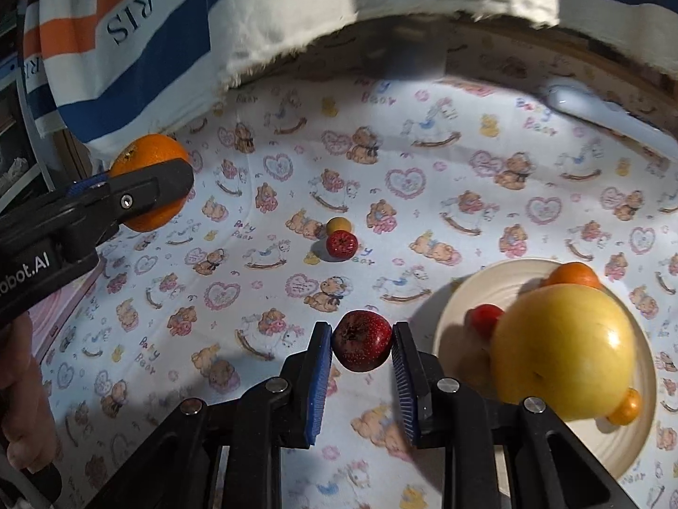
On a slide of this picture viewed from its reverse side, which way from the red cherry tomato at pixel [484, 317] is the small dark red fruit at pixel [363, 347], right or left?
Answer: right
In a Ken Burns effect going from the red cherry tomato at pixel [484, 317] to the small yellow fruit at pixel [338, 224], does the view drift right or left?
Answer: left
Which way should I slide the crop box to centre the cream plate at pixel [451, 314], left or right?
Answer: right
If the small yellow fruit at pixel [338, 224] is struck on the side facing away from the big yellow fruit at pixel [562, 352], which way does it get knocked from the camera's view, right or left?
Answer: right
Which way, left or right in the camera's view, would the big yellow fruit at pixel [562, 352] move if kicked on the side turned toward the small dark red fruit at pixel [363, 347]?
Answer: right
Using screen coordinates where y increases downward, is the dy needed to move a cursor from the small dark red fruit at pixel [363, 347] to the small yellow fruit at pixel [338, 224] positive or negative?
Answer: negative
